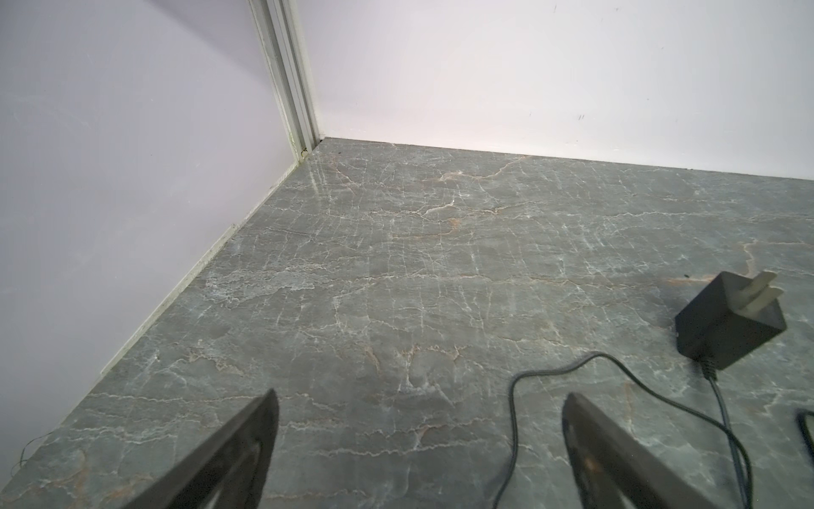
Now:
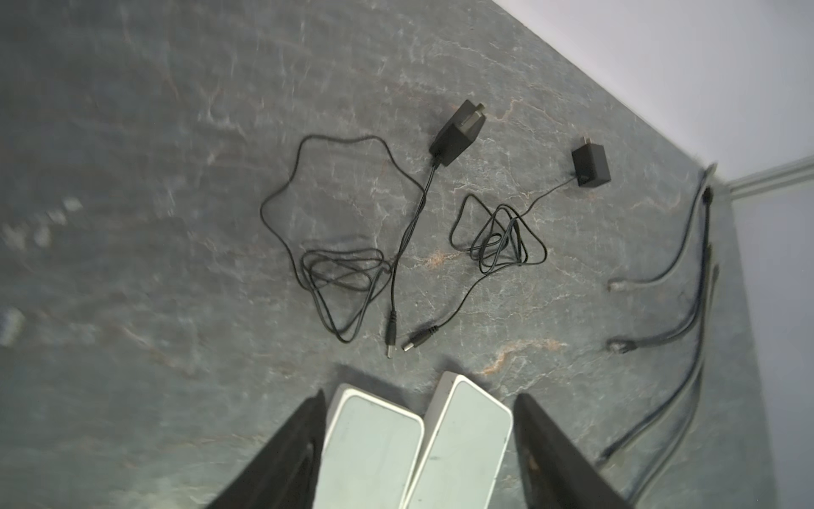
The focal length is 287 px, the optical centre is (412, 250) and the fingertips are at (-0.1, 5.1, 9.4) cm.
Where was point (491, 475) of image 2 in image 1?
out of view
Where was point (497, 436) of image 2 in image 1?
out of view
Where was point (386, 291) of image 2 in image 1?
out of view
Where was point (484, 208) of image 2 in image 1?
out of view
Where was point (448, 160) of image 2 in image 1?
[726, 360]
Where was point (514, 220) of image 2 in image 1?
out of view
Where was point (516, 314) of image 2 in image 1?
out of view
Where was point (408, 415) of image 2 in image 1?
out of view
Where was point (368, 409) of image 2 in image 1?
out of view
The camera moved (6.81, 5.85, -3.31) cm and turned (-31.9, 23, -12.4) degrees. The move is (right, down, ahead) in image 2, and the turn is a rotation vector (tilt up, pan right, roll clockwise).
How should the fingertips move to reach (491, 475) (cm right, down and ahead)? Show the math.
In image 1: out of view, so can't triangulate
Estimated depth ≈ 23.5 cm
Right of the camera ≈ 6.5 cm
Down from the camera ≈ 17.3 cm
Offset = (right, down, depth) - fingertips = (6.5, 17.3, 23.5) - (-0.1, 5.1, 9.4) = (6.6, 12.2, 14.1) cm
Is that point where the fingertips would close? no
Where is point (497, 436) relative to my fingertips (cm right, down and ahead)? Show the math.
In image 1: out of view, so can't triangulate
Estimated depth ≈ 24.4 cm
Right of the camera ≈ 7.3 cm
Down from the camera ≈ 14.8 cm
Offset = (right, down, depth) - fingertips = (7.3, 14.8, 24.4) - (-0.1, 5.1, 9.4) = (7.4, 9.7, 15.0) cm
Is that point where the fingertips would close? no
